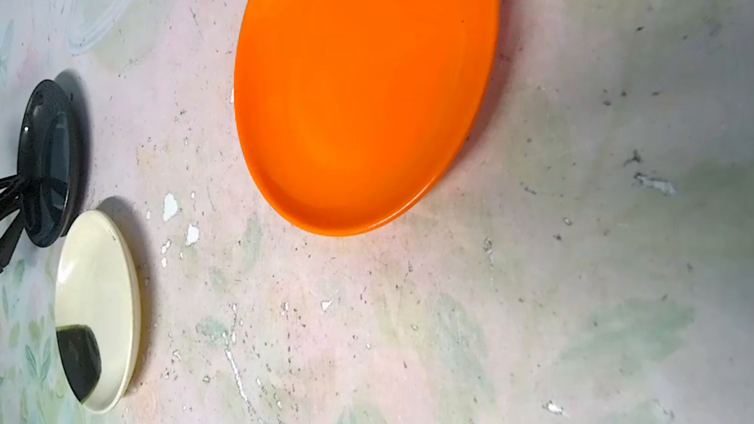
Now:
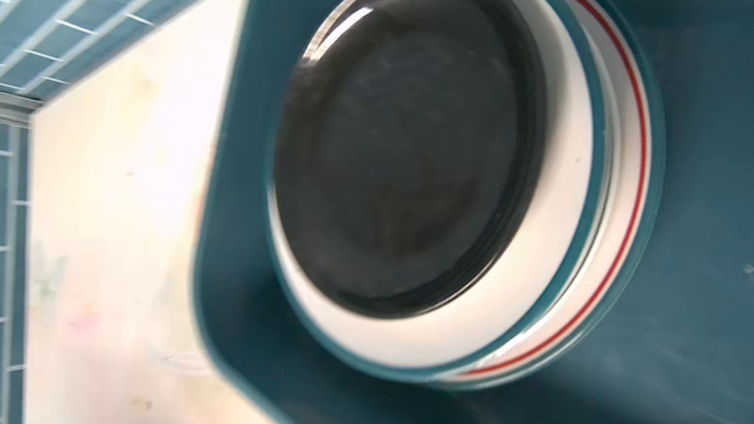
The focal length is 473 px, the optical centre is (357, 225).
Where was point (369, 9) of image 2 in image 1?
out of view
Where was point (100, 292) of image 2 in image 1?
[37, 28]
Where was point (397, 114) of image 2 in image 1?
out of view
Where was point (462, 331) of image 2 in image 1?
out of view
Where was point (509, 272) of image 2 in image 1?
out of view
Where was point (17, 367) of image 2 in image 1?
out of view
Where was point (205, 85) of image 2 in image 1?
out of view
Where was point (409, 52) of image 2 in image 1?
out of view
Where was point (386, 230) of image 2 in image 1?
out of view
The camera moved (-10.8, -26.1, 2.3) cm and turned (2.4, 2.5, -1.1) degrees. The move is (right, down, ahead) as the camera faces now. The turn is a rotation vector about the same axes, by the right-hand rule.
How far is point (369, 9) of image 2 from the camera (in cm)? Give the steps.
Match in image 1: out of view, so can't triangulate
Depth by eye ≈ 23.1 cm
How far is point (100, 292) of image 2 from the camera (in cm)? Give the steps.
Match in image 1: (37, 28)
Lens distortion: small, but non-square pixels can throw off triangulation
Depth by eye ≈ 50.3 cm
